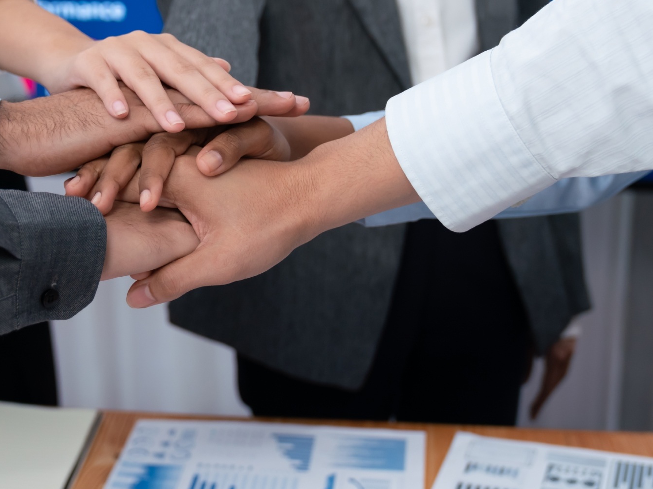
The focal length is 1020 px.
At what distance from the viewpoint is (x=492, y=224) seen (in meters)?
1.60

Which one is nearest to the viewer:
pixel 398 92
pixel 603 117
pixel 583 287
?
pixel 603 117

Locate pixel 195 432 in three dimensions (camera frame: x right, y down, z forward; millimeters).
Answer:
(-164, 234, 1273)

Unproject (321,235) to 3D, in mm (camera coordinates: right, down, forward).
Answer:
(-9, -13, 1483)

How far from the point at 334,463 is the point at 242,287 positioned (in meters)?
0.36

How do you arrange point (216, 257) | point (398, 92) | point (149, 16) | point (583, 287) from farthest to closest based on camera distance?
point (149, 16) > point (583, 287) > point (398, 92) > point (216, 257)

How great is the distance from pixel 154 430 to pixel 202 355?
1473 millimetres

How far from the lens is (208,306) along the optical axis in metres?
1.48

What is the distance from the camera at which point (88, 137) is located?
1097mm

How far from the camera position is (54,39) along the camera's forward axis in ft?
3.97

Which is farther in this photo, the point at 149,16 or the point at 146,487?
the point at 149,16

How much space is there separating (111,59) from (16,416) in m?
0.48

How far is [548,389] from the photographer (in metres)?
2.08

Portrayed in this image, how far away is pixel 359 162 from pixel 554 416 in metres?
1.94

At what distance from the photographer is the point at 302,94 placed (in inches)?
58.8

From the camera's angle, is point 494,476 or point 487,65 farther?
point 494,476

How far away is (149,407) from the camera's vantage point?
2.79 metres

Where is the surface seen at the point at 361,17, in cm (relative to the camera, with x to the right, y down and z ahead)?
(5, -32, 143)

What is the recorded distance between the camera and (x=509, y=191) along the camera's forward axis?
0.93 m

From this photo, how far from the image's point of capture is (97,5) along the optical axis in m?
2.36

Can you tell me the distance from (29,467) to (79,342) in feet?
5.13

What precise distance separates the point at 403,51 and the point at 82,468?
0.72 metres

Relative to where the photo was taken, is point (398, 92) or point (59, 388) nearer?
point (398, 92)
